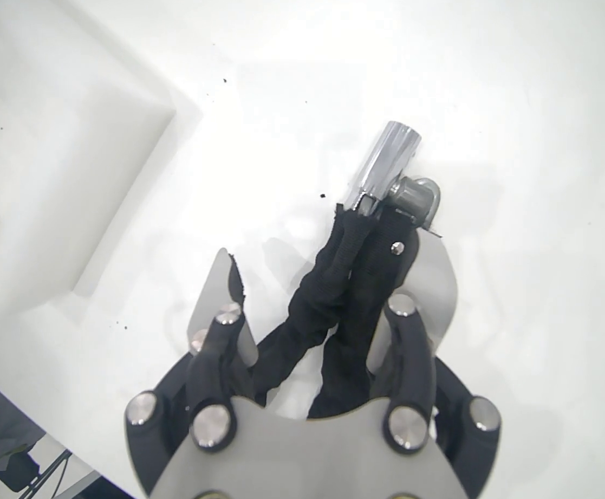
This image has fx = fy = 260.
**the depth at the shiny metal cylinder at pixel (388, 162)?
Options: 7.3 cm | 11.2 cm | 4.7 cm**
11.2 cm

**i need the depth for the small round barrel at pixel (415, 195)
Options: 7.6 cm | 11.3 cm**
11.3 cm

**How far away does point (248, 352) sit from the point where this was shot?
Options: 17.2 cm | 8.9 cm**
8.9 cm

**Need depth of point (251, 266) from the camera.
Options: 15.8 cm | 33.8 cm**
15.8 cm

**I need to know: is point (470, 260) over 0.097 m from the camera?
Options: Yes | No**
Yes

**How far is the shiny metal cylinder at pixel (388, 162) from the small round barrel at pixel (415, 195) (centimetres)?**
1.9 cm

